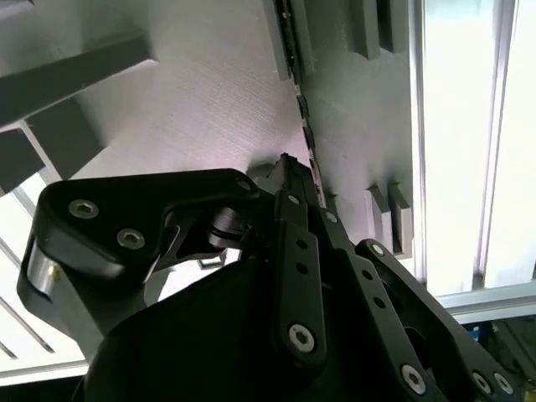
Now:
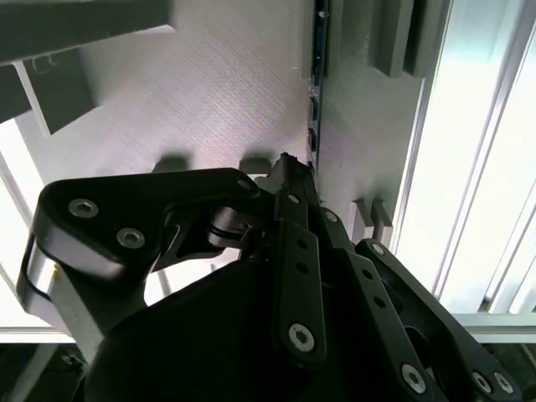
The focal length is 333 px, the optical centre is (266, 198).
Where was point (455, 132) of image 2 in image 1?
[459, 98]
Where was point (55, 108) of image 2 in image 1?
[65, 156]
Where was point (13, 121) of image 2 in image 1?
[38, 174]
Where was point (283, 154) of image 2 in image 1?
[283, 155]
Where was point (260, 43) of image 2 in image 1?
[239, 56]
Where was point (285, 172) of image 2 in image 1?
[284, 173]
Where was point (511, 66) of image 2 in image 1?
[505, 16]
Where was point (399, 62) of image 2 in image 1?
[375, 41]
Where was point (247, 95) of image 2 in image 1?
[238, 108]
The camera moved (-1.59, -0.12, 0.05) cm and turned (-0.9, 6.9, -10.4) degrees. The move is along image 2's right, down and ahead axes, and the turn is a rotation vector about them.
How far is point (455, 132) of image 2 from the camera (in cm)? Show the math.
Match in image 1: (459, 98)
Lens distortion: small
With the camera's turn undone = (459, 98) rotated by (0.9, -6.9, 10.4) degrees = (424, 130)
Parallax in x = 424 - 455 = -31 px
Pixels from centre = 424 - 266 = 158 px
Depth = (focal length × move right - pixels from centre × move ahead) / parallax = (333 × (-1.59) - 158 × 0.05) / (-31) = (-529.47 - 7.9) / (-31) = -537.37 / (-31) = 17.3 cm
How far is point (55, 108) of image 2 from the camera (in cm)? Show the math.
Match in image 1: (65, 156)
Lens distortion: small
With the camera's turn undone = (65, 156) rotated by (0.9, -6.9, 10.4) degrees = (18, 104)
Parallax in x = 18 - 55 = -37 px
Pixels from centre = 18 - 266 = -248 px
Depth = (focal length × move right - pixels from centre × move ahead) / parallax = (333 × (-1.59) - (-248) × 0.05) / (-37) = (-529.47 - (-12.4)) / (-37) = -517.07 / (-37) = 14.0 cm
